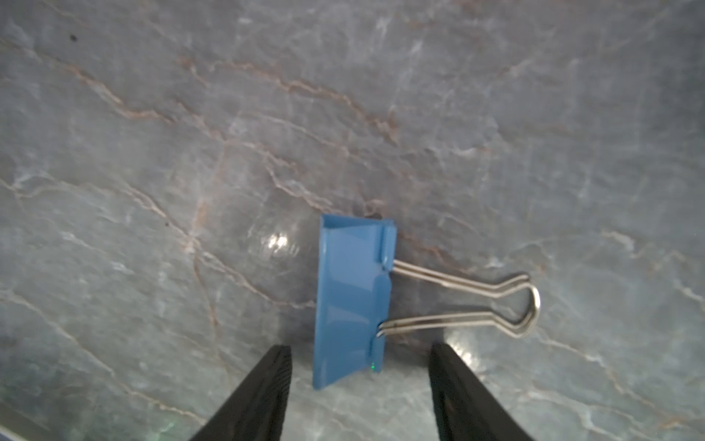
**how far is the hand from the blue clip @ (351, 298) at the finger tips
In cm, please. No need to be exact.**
About 3 cm

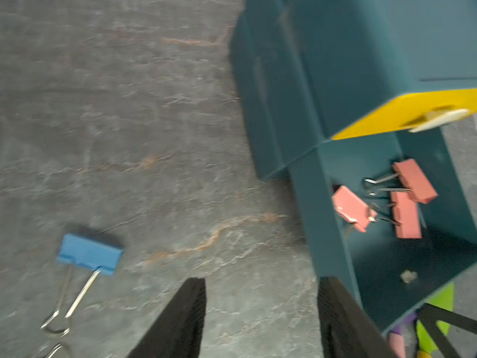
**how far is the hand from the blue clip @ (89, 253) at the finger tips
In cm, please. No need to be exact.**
About 22 cm

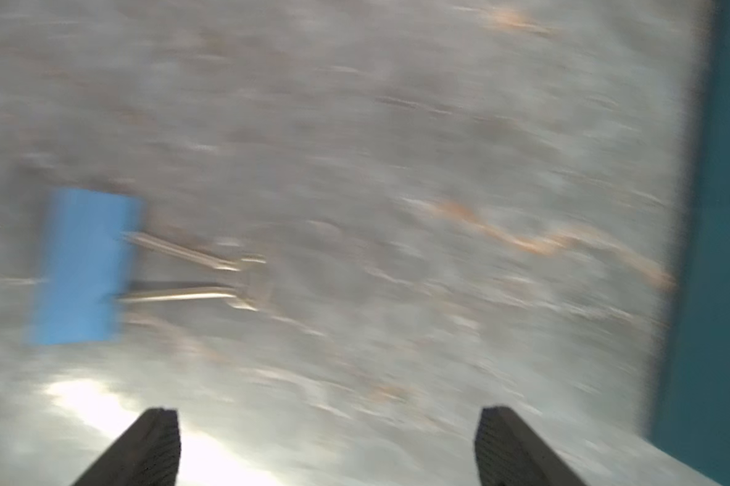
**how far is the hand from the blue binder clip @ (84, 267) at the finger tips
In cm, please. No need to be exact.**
About 10 cm

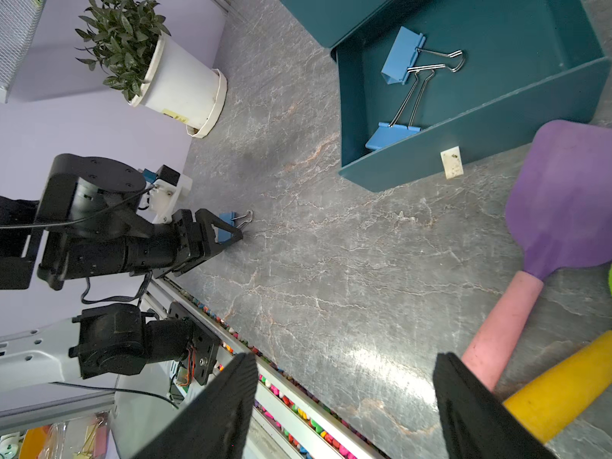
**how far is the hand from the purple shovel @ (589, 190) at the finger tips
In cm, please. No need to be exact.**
About 19 cm

